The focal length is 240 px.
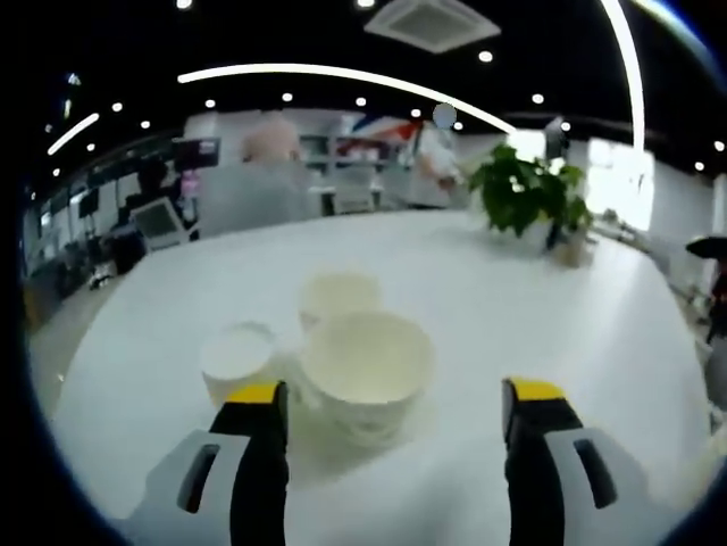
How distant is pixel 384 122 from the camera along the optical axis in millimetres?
4901

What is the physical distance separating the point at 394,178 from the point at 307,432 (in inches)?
223.34

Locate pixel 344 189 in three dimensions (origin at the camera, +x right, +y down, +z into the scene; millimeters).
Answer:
(-504, -1046, 2648)

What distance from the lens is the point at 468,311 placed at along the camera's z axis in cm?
33.3

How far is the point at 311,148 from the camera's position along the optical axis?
428.8cm

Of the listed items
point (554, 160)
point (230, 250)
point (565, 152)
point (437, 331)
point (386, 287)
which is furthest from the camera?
point (554, 160)

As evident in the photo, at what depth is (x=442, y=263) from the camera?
509mm

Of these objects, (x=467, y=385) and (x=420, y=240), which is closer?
(x=467, y=385)

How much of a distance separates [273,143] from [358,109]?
3.981 meters

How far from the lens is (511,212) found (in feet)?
1.810

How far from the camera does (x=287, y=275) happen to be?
1.379 ft

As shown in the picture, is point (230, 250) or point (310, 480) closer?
point (310, 480)

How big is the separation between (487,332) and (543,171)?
19.08 inches

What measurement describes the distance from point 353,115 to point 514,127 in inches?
154.08

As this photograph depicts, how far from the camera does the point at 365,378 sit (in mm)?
118

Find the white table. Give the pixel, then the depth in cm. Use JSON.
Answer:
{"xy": [489, 319], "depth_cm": 31.4}

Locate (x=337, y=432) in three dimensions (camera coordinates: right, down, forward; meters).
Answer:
(-0.039, 0.118, 0.157)

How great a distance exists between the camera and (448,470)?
12.9 cm
